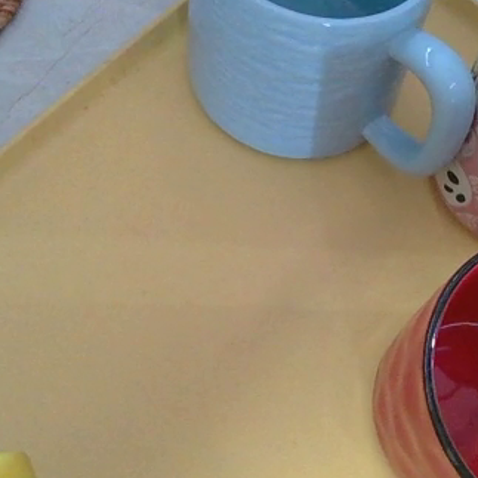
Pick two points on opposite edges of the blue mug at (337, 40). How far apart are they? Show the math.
True span ≈ 10.2 cm
Edge pixels: (190, 40), (441, 40)
Span in the image = 441 - 190 = 251 px
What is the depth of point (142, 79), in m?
0.27
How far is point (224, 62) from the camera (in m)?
0.23
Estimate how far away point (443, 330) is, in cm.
23.8
